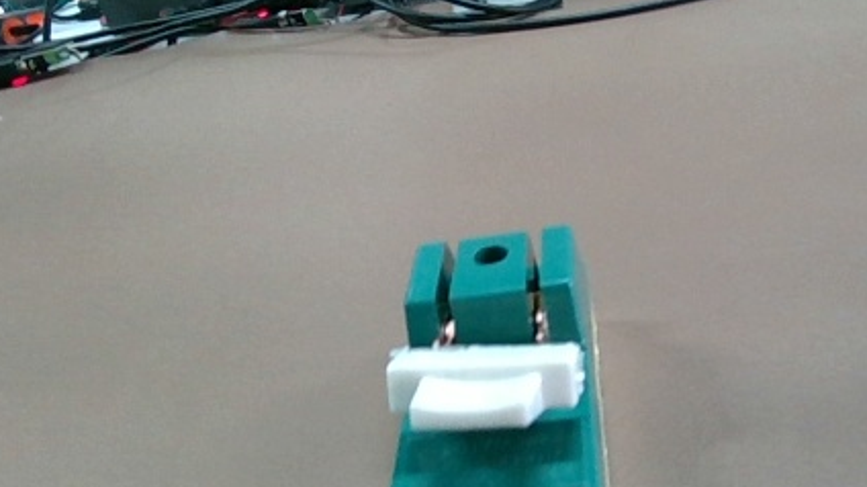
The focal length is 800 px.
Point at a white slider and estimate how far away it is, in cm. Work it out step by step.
Location: (481, 385)
Opposite edges: (389, 390), (583, 385)
Apparent size = √((583 - 389)² + (390 - 385)²) = 194 px
Real size ≈ 3.9 cm
Depth = focal length × real size / apparent size = 800 × 3.9 / 194 = 16.1 cm
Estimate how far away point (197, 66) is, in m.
0.56
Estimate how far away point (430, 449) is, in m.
0.17
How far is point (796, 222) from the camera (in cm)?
27.9
